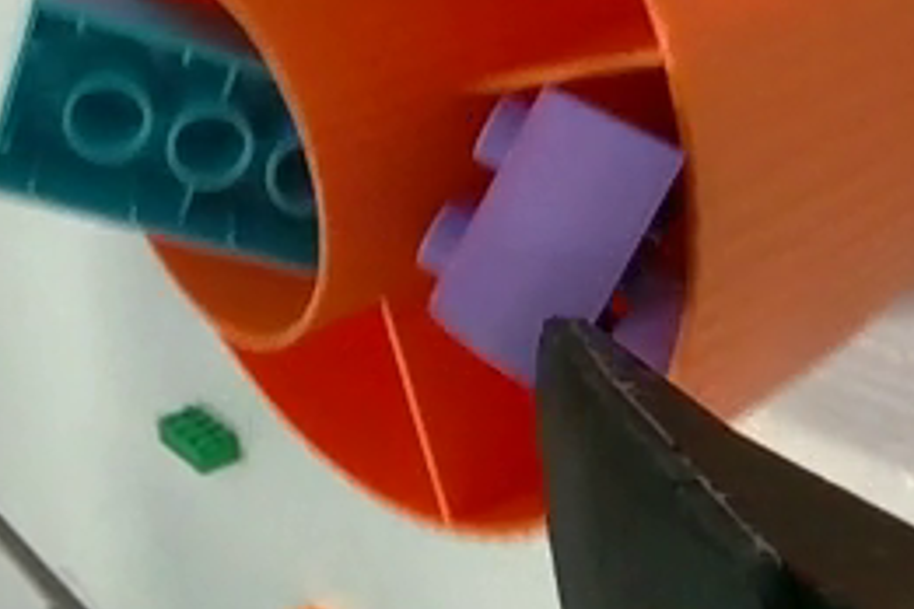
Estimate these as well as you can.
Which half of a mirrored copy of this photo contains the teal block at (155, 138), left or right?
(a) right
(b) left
(a)
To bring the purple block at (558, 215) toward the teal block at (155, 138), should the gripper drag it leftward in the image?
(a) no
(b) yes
(b)
